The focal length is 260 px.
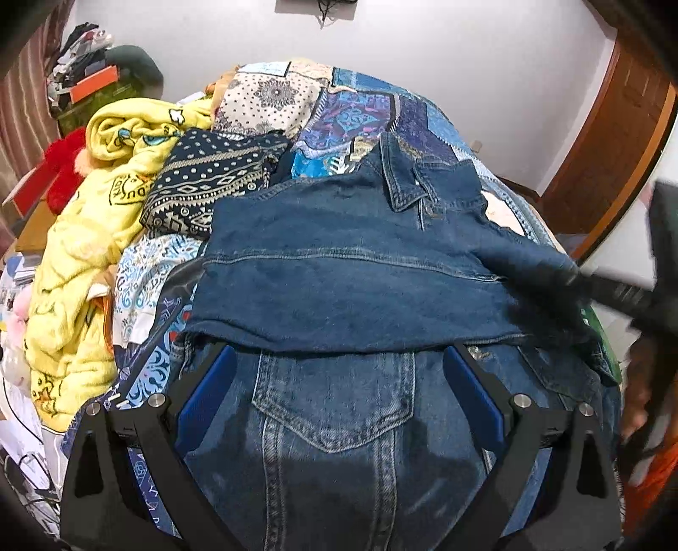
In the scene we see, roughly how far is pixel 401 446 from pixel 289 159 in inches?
16.11

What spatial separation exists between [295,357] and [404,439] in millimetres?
98

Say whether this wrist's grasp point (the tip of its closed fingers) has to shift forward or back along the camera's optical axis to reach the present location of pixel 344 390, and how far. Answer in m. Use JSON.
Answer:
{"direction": "forward", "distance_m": 0.033}

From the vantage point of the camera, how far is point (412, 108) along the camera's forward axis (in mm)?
579

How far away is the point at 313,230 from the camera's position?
28.0cm

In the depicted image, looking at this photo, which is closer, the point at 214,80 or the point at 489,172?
the point at 489,172

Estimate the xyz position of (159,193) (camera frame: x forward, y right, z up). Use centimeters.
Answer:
(27.5, -24.0, 10.6)

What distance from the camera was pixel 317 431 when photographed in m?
0.14

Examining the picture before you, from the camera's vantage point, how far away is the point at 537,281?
0.640ft

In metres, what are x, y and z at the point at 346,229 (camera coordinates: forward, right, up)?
(0.284, 0.007, 0.048)

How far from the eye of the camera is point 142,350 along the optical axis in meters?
0.19

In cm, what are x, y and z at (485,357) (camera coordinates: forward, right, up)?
(17.8, 11.7, -6.7)

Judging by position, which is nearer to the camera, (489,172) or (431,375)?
(431,375)

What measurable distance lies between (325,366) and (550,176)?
2.54m

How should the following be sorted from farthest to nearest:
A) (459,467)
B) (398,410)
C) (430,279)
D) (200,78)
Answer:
(200,78) → (430,279) → (398,410) → (459,467)

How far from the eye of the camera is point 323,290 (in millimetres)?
215

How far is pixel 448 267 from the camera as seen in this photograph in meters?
0.26

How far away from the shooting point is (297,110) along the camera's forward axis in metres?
0.53

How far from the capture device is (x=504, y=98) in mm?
1211

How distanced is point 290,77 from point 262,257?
1.835ft

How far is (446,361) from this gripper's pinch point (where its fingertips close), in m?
0.05

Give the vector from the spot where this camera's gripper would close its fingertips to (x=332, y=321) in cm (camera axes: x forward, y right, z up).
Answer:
(6.8, -0.6, -0.2)

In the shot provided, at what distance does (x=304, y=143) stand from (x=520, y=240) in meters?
0.42

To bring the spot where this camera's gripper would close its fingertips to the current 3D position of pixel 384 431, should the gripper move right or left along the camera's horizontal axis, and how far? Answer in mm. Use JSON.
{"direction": "right", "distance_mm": 28}

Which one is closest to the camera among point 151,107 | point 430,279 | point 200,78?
point 430,279

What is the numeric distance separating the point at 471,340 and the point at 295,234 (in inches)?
7.99
